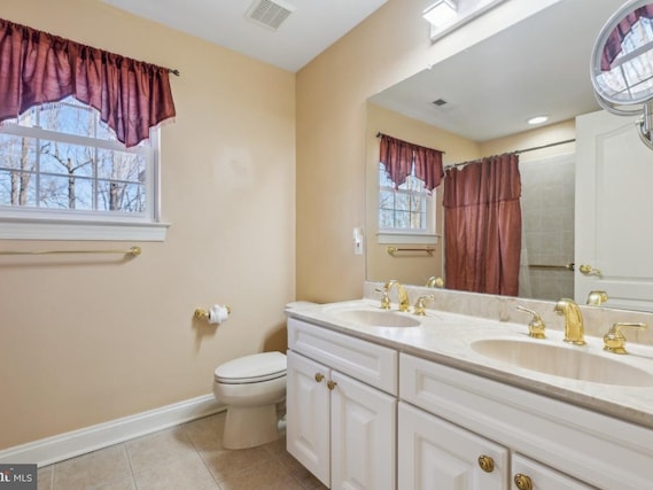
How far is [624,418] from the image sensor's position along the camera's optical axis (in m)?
0.66

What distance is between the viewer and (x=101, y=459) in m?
1.75

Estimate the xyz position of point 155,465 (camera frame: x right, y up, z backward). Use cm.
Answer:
(-88, -113, -170)

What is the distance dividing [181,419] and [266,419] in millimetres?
620

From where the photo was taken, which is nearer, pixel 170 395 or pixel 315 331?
pixel 315 331

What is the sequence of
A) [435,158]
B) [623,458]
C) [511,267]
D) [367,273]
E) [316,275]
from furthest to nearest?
1. [316,275]
2. [367,273]
3. [435,158]
4. [511,267]
5. [623,458]

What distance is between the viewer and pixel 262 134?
2.47 metres

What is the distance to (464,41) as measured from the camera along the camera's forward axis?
152cm

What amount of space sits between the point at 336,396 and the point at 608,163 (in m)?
1.31

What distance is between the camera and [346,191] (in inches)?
86.1

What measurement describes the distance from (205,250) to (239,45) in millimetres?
1425

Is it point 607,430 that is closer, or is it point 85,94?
point 607,430

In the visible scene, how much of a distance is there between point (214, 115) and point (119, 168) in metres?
0.69

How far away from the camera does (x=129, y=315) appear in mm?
1954

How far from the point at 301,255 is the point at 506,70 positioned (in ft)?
5.70

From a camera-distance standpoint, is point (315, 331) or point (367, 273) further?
point (367, 273)

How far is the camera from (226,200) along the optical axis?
2309mm

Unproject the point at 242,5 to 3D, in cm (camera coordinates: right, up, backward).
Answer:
(-48, 137, -188)

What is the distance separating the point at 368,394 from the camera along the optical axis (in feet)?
3.97

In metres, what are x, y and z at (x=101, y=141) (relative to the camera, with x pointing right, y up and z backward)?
(-1.32, 0.60, -1.93)

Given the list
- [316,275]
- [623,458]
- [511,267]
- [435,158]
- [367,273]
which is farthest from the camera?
[316,275]

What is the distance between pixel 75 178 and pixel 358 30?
1899mm

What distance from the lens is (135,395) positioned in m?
1.97
